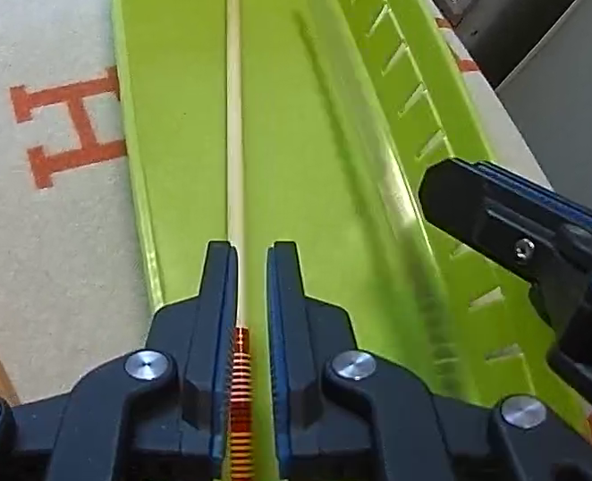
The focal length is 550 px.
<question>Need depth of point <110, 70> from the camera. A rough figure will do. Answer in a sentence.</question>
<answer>From where the picture was taken, point <110, 70> is about 0.20 m away.</answer>
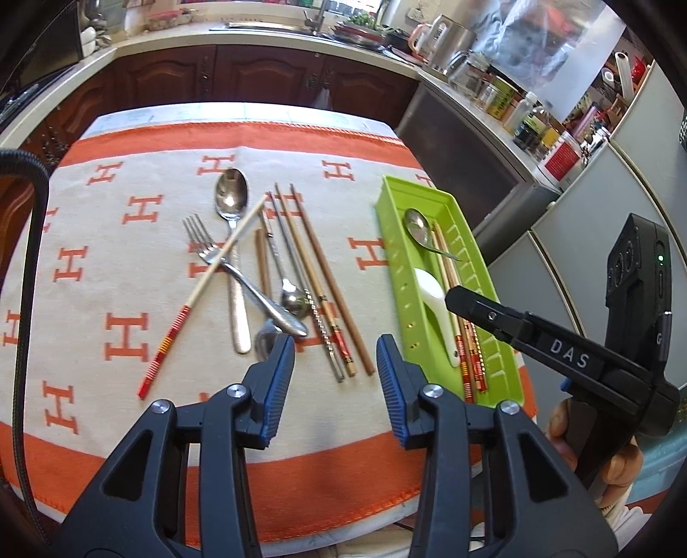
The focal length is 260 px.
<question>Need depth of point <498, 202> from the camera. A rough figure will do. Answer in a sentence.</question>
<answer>From where the picture was taken, point <498, 202> is about 0.61 m away.</answer>
